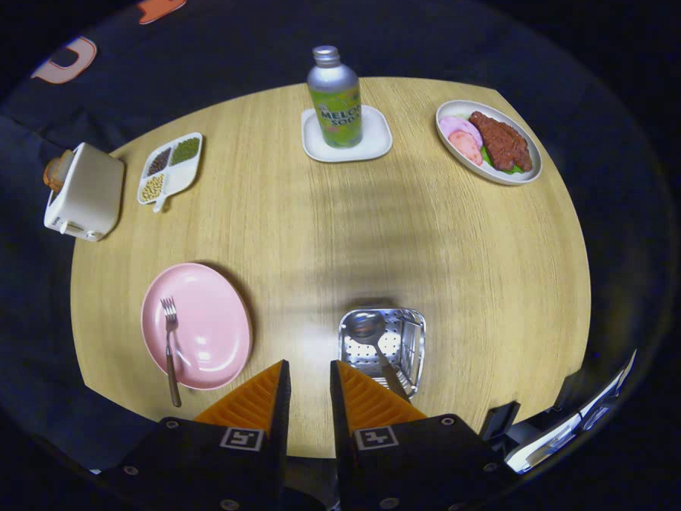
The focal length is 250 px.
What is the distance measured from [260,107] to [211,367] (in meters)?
0.553

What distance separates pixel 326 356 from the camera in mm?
297

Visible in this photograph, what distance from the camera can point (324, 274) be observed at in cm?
32.0

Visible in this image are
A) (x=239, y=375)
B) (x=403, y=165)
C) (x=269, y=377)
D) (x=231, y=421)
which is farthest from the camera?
(x=403, y=165)

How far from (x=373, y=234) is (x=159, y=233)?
1.207 ft

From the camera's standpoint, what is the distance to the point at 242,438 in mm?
57

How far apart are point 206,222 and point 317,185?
0.187m

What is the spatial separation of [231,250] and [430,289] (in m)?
0.282

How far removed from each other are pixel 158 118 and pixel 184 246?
53.1 cm

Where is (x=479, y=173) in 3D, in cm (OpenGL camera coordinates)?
(21.5, 14.4, -32.1)

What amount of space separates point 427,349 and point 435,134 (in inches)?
14.83

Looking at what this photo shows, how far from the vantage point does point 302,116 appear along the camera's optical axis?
0.384 m

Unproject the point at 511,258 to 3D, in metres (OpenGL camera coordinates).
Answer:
(0.247, -0.002, -0.300)

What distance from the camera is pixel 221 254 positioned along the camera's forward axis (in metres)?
0.340

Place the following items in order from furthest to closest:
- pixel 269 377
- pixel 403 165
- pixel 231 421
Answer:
pixel 403 165 > pixel 269 377 > pixel 231 421

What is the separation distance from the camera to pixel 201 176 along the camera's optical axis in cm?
37.9

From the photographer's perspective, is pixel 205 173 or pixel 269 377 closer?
pixel 269 377

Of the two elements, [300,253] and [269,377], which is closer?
[269,377]

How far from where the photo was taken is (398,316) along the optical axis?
0.273m

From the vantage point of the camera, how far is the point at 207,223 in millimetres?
355

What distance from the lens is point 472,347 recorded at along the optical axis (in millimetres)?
280

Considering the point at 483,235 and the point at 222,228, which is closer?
the point at 483,235

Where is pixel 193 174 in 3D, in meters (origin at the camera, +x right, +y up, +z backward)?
(-0.252, 0.167, -0.363)
